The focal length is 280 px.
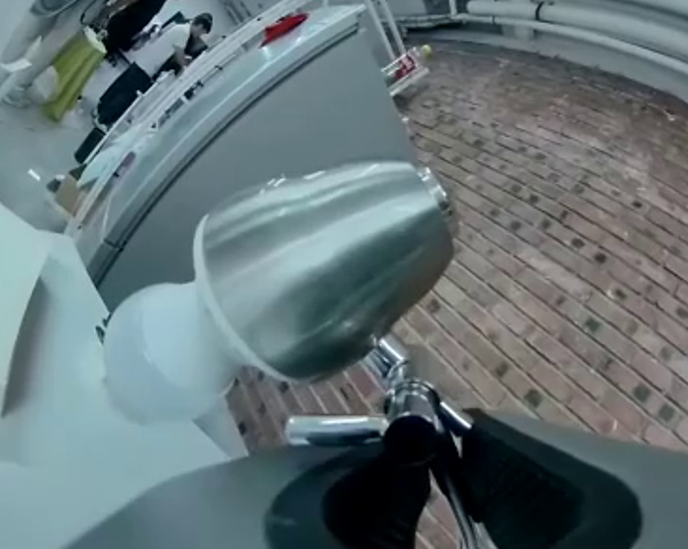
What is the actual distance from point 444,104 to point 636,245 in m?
1.081

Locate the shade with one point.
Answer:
[331,266]

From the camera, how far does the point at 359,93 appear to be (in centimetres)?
74.6

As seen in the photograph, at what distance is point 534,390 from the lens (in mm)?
542

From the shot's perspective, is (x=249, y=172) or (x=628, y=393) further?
(x=249, y=172)

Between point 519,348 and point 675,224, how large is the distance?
62.8cm

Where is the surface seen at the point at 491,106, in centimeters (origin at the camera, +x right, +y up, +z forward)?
(61.2, 77.4, 103.9)

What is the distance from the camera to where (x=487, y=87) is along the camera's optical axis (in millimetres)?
1112

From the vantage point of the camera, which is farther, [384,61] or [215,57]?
[384,61]

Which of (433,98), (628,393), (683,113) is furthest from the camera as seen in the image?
(433,98)

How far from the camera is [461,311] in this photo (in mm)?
733

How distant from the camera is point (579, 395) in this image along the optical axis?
1.554ft

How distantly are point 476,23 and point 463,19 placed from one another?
0.452m

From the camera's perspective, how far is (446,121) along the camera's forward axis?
113.1 cm

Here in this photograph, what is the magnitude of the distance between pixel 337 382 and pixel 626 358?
0.806 metres

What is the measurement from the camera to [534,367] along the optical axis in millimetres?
562

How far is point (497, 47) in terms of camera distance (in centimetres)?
126.6

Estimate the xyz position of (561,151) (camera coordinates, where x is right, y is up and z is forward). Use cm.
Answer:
(74.0, 45.8, 75.9)
